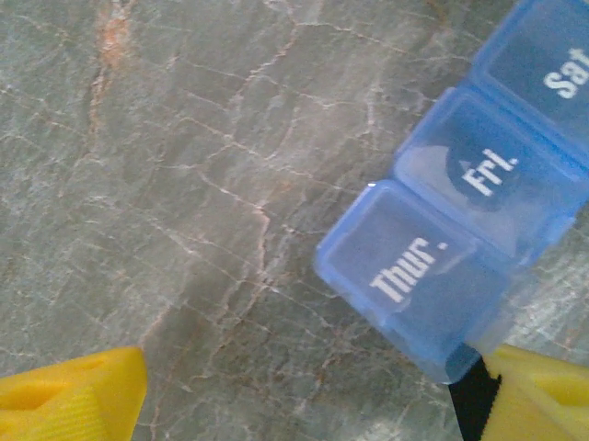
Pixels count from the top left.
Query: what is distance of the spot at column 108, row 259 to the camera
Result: Around 4.5 in.
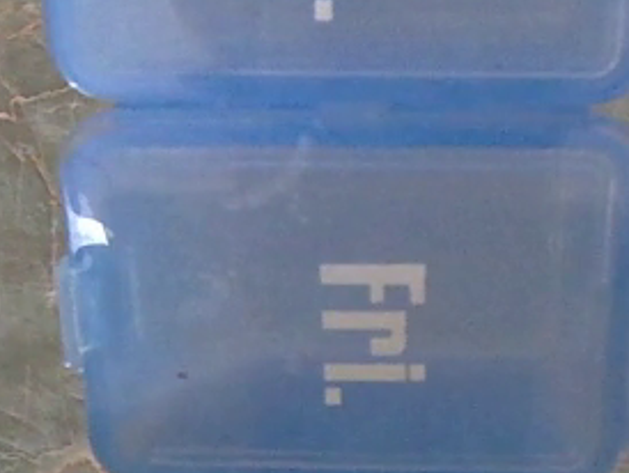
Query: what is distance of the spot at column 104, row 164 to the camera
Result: Around 2.5 in.
